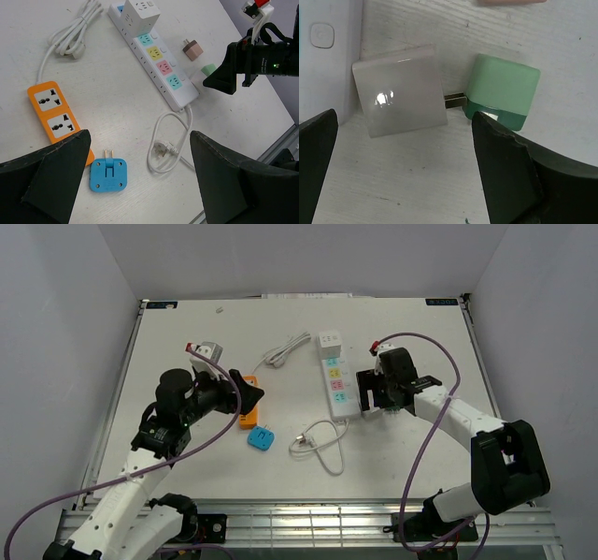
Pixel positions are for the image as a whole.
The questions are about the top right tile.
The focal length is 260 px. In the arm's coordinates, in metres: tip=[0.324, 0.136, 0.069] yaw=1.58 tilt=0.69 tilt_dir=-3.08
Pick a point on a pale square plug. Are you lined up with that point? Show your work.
Pale square plug: pixel (399, 99)
Where the gripper would land if it went straight down: (407, 104)
Gap right in the image ≈ -0.005 m
Gap up in the image ≈ 0.004 m
Image right, in the arm's axes = (cos(yaw), sin(yaw)) = (cos(1.58), sin(1.58)) = (-0.009, 1.000)
Image up, in the arm's axes = (-sin(yaw), cos(yaw)) = (-1.000, -0.009)
Move = gap right · image right + gap up · image up = -0.005 · (-0.009, 1.000) + 0.004 · (-1.000, -0.009) = (-0.004, -0.005) m
Goal = tip + move = (0.324, 0.136) + (-0.004, -0.005) = (0.320, 0.131) m
Length of the move = √((-0.004)² + (-0.005)²) = 0.006 m
Lined up (within 0.02 m)? 0.006 < 0.02, so yes
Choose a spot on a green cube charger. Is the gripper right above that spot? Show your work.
Green cube charger: pixel (502, 91)
Where the gripper would land if it went straight down: (407, 104)
Gap right in the image ≈ 0.062 m
Gap up in the image ≈ 0.010 m
Image right, in the arm's axes = (cos(yaw), sin(yaw)) = (cos(1.58), sin(1.58)) = (-0.009, 1.000)
Image up, in the arm's axes = (-sin(yaw), cos(yaw)) = (-1.000, -0.009)
Move = gap right · image right + gap up · image up = 0.062 · (-0.009, 1.000) + 0.010 · (-1.000, -0.009) = (-0.011, 0.062) m
Goal = tip + move = (0.324, 0.136) + (-0.011, 0.062) = (0.313, 0.198) m
Length of the move = √((-0.011)² + 0.062²) = 0.063 m
Lined up (within 0.02 m)? 0.063 ≥ 0.02, so no
